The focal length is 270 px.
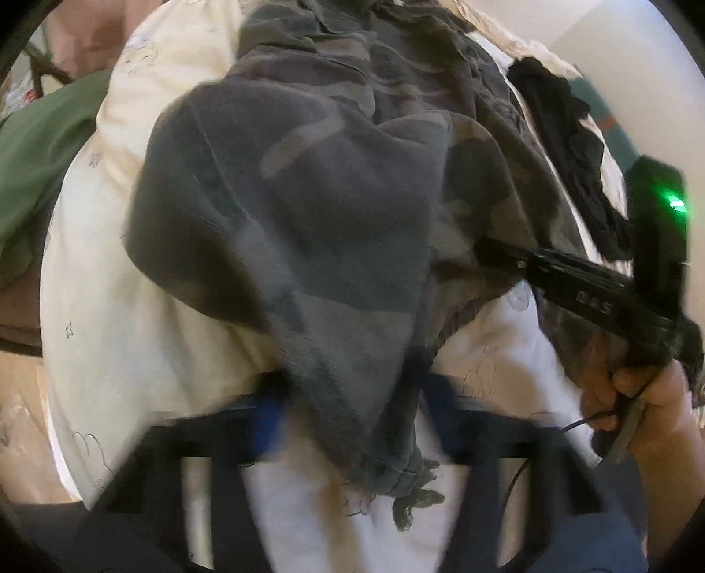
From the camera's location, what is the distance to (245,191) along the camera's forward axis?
0.251ft

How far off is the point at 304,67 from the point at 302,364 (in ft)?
0.649

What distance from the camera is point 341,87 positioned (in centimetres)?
16.4

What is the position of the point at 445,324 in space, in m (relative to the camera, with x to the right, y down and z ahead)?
(0.057, 0.025, 0.160)

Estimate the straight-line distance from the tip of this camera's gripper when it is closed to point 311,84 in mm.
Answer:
183

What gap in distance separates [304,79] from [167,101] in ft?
0.324

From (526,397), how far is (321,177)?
0.222 meters

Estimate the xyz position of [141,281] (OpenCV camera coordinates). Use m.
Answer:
(-0.100, -0.001, 0.100)

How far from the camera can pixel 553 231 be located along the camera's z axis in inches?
9.22

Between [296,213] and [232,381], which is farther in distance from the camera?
[232,381]

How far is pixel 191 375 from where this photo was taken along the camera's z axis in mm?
100

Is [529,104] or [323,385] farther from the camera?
[529,104]

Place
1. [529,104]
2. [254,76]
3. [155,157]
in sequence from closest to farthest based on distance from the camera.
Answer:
[155,157] → [254,76] → [529,104]

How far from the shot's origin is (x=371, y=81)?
0.629ft

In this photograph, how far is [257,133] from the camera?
0.252ft

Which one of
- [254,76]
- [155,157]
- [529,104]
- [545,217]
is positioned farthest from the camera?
[529,104]

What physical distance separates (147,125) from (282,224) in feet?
0.457

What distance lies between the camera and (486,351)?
6.75 inches

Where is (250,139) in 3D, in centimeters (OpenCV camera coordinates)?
(-3.4, -4.7, 7.6)

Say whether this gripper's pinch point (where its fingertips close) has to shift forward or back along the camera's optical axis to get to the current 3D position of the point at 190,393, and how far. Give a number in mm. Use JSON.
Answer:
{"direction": "back", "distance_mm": 32}

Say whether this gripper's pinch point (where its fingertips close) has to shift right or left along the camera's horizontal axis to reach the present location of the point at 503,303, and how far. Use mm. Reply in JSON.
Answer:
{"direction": "right", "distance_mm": 118}

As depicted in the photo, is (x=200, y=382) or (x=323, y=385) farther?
(x=200, y=382)

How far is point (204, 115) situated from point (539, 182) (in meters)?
0.313

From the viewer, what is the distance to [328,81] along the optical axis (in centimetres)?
16.0

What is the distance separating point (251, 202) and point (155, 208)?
1.29 inches

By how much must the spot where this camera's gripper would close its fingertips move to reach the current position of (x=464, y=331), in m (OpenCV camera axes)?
(0.073, -0.003, 0.036)

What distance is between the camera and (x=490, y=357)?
171mm
